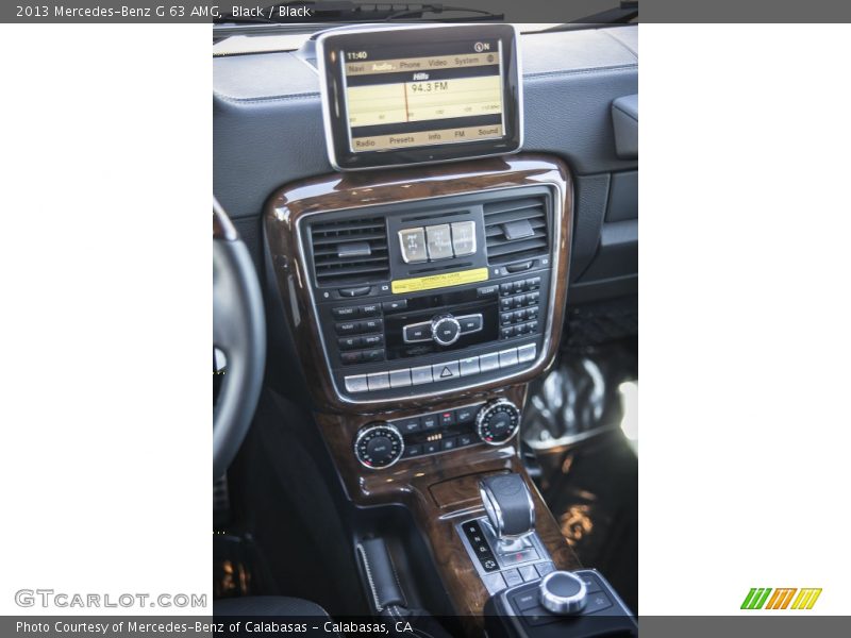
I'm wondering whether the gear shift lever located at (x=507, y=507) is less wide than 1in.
no
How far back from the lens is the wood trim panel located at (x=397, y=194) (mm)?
1210mm or so.
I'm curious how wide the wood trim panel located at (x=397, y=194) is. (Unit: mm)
About 298mm, judging by the image.
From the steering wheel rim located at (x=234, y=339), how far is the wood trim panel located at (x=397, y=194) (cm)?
About 24.9cm apart.
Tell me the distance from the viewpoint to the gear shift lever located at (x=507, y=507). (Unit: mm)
Its depth is about 1257mm.
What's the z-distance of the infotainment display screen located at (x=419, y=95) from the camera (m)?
1.122m from the camera.
